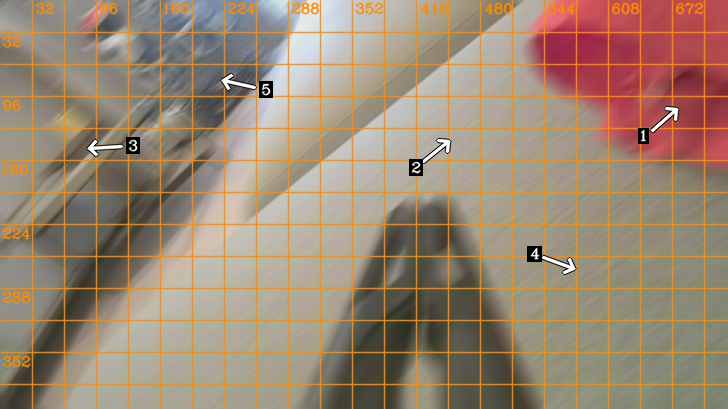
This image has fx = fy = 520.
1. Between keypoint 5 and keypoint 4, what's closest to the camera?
Keypoint 4.
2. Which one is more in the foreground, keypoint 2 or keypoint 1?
Keypoint 1.
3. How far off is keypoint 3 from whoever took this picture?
3.081 meters.
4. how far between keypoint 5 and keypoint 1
3.526 meters.
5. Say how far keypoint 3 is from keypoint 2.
3.191 meters.
